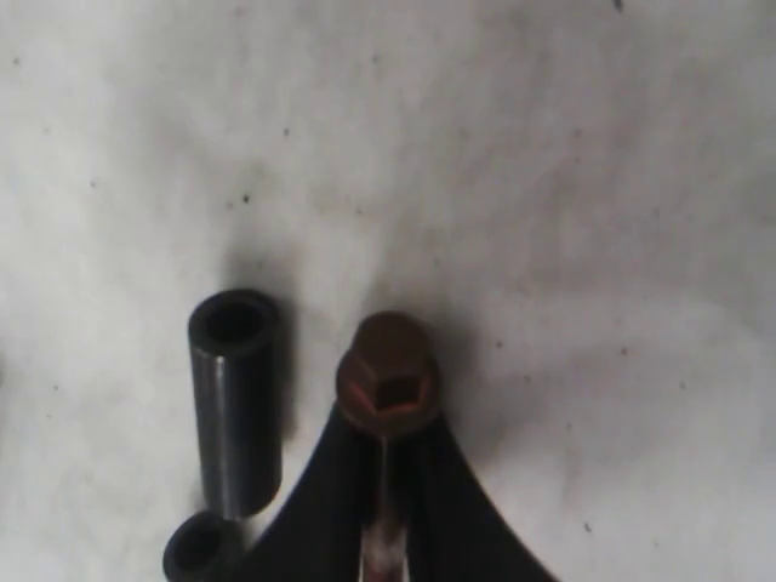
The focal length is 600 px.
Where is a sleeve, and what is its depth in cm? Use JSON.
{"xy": [238, 400], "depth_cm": 9.3}
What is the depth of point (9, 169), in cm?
10.1
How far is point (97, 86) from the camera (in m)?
0.09
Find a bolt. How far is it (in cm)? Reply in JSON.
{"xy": [389, 384], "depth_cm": 8.5}
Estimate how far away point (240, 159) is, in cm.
9.3
